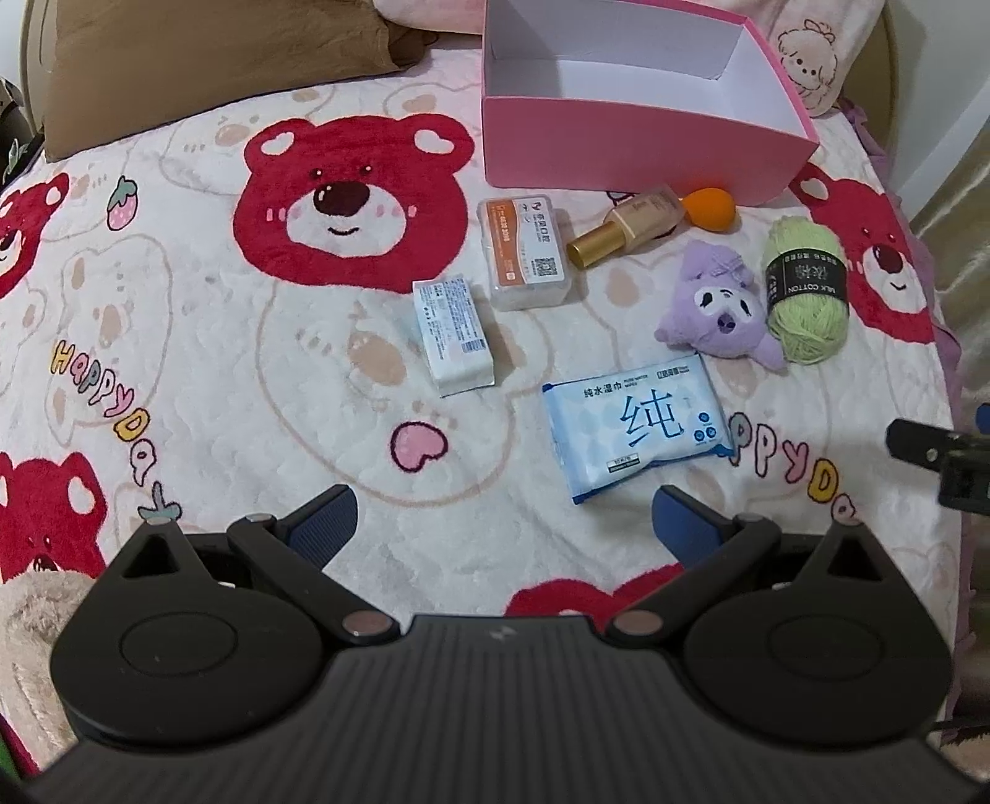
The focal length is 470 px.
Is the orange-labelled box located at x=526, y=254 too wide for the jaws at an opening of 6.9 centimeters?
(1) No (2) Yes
(1)
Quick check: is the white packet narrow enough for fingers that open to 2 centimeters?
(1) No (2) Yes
(1)
